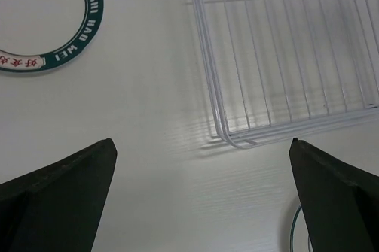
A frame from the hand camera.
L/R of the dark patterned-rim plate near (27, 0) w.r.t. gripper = left
